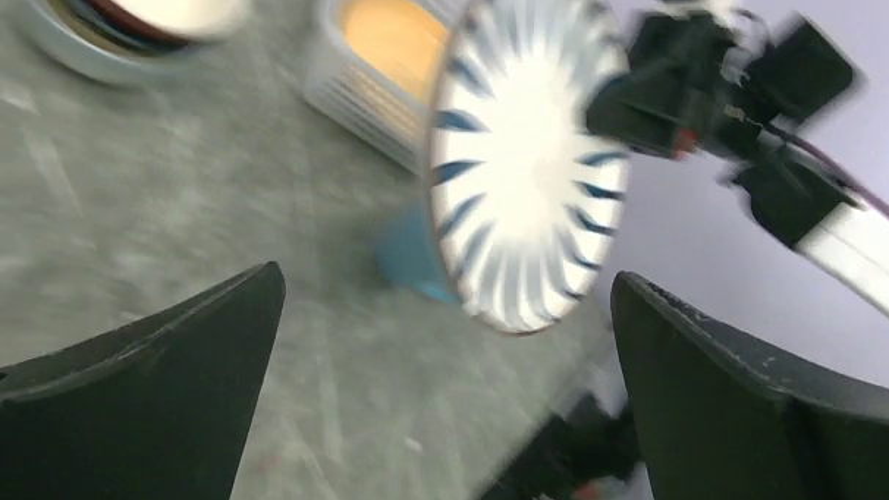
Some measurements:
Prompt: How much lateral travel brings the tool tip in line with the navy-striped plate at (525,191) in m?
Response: right 0.037 m

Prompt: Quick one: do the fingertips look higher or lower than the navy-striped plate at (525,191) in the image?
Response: lower

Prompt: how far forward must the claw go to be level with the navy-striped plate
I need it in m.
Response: 0.139 m

